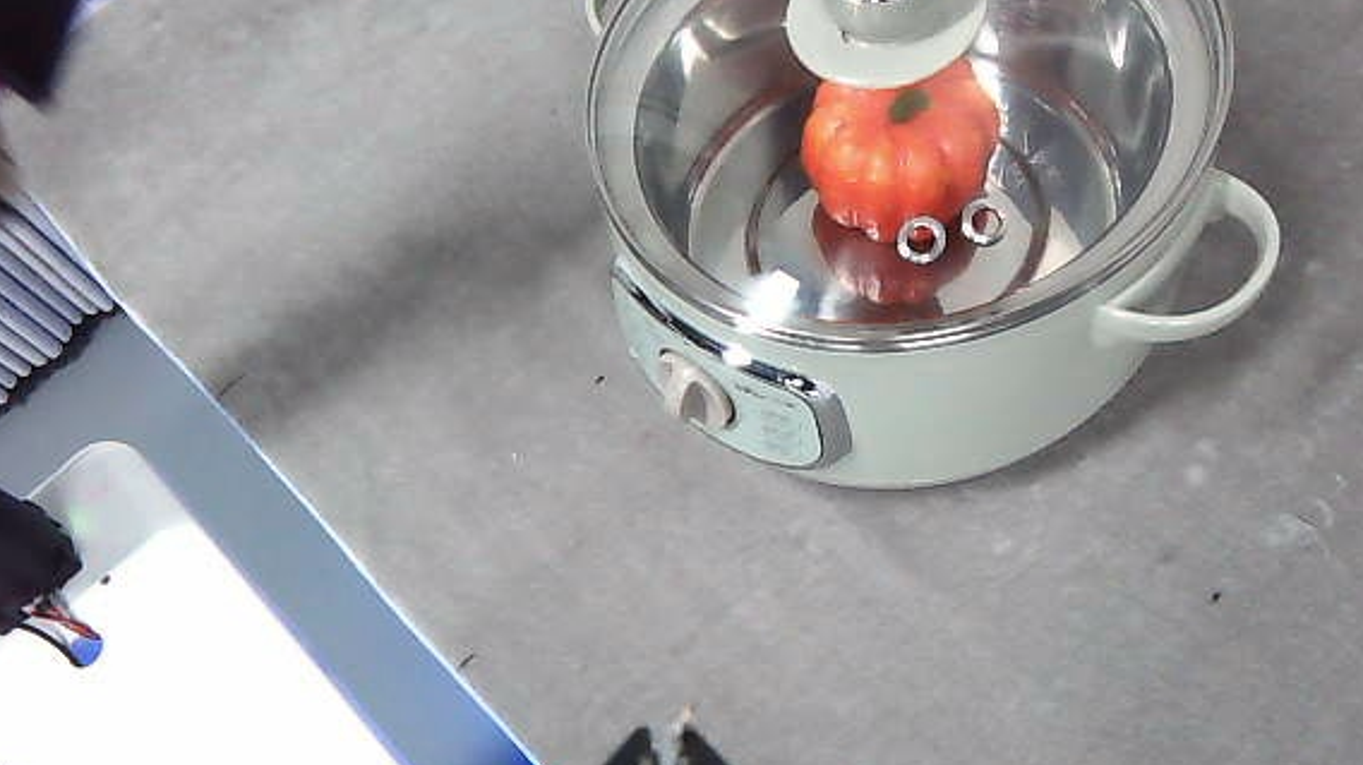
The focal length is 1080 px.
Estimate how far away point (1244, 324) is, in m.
0.495
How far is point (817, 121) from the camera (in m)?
0.468
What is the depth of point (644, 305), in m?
0.433
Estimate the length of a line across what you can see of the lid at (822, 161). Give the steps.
Real size ~ 22.7 cm
Opposite edges: (596, 161), (1208, 161)
Apparent size = 1208 - 596 = 612 px
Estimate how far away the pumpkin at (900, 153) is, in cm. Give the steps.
Real size ~ 8.0 cm
Opposite edges: (808, 170), (997, 137)
Apparent size = sqrt((997 - 808)**2 + (170 - 137)**2) = 192 px
Depth = focal length * real size / apparent size = 1080 * 8.0 / 192 = 45.0 cm
